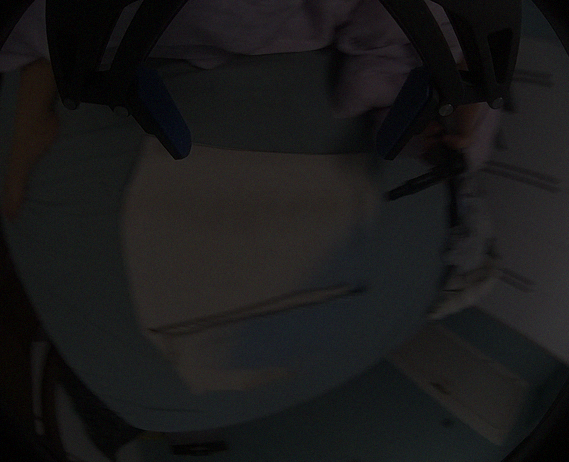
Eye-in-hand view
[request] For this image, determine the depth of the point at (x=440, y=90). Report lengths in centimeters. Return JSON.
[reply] {"result_cm": 5.1}
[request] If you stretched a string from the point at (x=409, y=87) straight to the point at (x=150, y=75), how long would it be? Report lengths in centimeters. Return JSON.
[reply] {"result_cm": 10.5}
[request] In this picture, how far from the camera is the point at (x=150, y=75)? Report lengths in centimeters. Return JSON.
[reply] {"result_cm": 6.0}
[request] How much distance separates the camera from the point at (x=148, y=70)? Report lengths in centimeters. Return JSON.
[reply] {"result_cm": 5.8}
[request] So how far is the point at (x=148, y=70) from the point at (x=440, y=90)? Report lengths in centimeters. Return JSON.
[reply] {"result_cm": 10.9}
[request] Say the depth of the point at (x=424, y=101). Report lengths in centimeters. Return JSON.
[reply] {"result_cm": 6.0}
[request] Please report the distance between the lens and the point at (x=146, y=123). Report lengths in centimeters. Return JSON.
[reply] {"result_cm": 7.4}
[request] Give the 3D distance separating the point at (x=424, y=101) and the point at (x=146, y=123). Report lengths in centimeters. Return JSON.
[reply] {"result_cm": 11.3}
